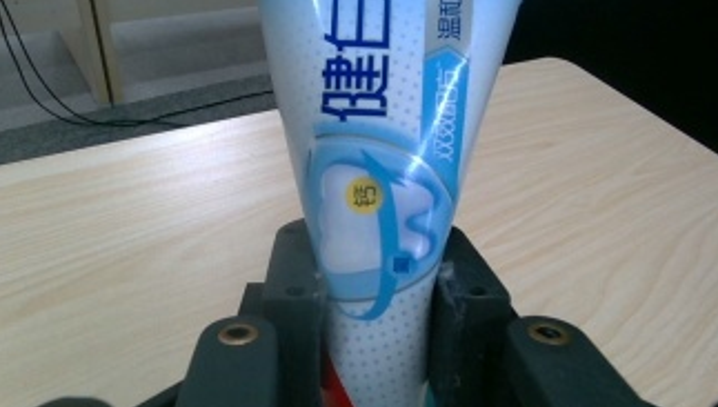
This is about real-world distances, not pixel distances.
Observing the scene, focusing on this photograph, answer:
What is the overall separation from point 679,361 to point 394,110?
28.1cm

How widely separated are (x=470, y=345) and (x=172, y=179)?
0.853 ft

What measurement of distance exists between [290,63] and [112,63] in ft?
4.962

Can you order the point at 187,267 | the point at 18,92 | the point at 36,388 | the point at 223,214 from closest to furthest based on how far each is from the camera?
the point at 36,388 < the point at 187,267 < the point at 223,214 < the point at 18,92

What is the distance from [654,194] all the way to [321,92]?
38.9 cm

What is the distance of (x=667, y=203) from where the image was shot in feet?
1.261

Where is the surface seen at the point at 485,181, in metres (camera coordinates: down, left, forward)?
(-0.016, -0.091, 0.360)

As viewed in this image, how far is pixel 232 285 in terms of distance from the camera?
25.1 centimetres

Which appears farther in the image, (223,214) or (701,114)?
(701,114)

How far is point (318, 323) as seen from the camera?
7.9cm

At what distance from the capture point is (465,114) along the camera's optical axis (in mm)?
81

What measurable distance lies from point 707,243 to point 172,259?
36.2 cm

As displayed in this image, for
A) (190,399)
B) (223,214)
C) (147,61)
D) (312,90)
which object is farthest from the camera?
(147,61)

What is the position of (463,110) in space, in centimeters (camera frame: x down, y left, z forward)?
(-1.5, -1.7, 8.1)

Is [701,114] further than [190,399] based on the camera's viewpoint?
Yes

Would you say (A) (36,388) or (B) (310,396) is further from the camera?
(A) (36,388)

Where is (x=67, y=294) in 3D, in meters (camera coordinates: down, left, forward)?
(0.045, 0.145, 0.226)

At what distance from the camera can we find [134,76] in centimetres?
151.3

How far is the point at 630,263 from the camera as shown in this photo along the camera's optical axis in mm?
326

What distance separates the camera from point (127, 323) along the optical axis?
22.3cm

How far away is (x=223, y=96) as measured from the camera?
156.8 cm

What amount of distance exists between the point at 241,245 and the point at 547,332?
217 millimetres

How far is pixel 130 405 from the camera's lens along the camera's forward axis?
0.196 meters
